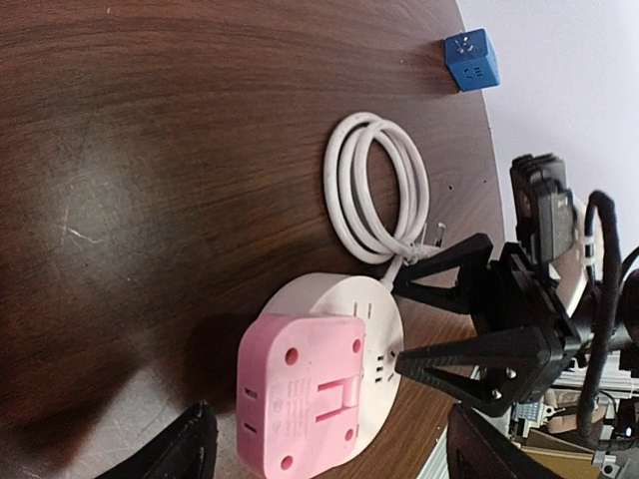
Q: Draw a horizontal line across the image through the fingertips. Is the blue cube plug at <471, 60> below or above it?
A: above
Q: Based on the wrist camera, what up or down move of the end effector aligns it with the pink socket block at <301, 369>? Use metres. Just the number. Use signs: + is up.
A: 0.005
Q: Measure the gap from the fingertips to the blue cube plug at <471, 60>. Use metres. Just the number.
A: 0.425
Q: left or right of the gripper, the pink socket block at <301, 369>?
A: left
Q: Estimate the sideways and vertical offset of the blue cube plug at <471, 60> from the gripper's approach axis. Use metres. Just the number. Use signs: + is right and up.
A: 0.175, 0.159
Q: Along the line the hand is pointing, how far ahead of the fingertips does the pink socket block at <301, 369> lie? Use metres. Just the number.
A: 0.019
